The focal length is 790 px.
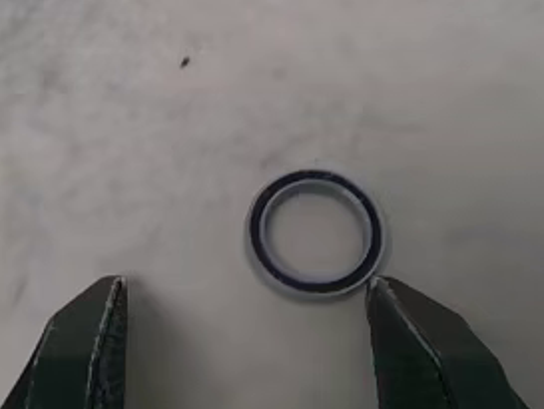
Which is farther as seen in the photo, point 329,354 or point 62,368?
point 329,354

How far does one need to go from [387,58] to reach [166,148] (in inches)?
1.55

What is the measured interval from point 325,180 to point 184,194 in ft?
0.070

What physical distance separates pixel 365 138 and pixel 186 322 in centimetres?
4.0

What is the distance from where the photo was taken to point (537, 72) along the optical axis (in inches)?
5.24

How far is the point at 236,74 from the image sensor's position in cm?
12.8

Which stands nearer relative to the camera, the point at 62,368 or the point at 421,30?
the point at 62,368

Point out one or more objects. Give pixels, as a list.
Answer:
- small ring (315, 236)

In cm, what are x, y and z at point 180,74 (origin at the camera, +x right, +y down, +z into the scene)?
(-1.5, -2.1, 12.7)

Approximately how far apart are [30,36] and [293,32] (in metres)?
0.044

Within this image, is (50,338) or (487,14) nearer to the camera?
(50,338)

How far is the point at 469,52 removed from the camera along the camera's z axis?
0.133 metres

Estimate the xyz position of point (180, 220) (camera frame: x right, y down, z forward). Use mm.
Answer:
(-14, 2, 117)

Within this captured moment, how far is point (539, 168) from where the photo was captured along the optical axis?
12.7 cm

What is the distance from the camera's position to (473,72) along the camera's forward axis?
13.2cm

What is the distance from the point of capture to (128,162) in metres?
0.120

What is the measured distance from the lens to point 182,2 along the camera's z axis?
0.132 m

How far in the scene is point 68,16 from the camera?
0.129 metres
